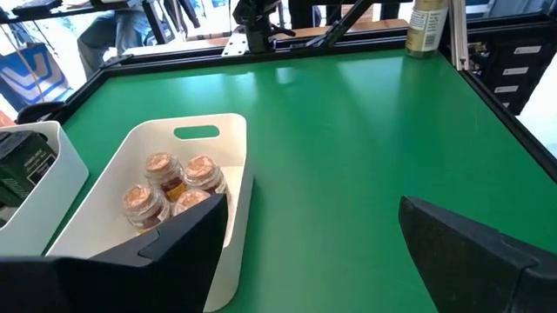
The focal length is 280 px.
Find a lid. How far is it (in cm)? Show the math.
Pixel: (200, 169)
Endpoints: (186, 175), (213, 161)
Size in pixels = sqrt((213 - 186)^2 + (175 - 161)^2) = 30 px
Physical size: about 3.1 cm
Distance from the camera = focal length * physical size / size in pixels = 280 * 3.1 / 30 = 28.9 cm
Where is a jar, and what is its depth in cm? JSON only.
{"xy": [145, 203], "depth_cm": 27.1}
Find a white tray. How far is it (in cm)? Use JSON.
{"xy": [97, 229], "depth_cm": 26.4}
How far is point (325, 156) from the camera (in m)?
0.376
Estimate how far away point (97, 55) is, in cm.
245.8
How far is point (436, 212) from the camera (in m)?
0.087
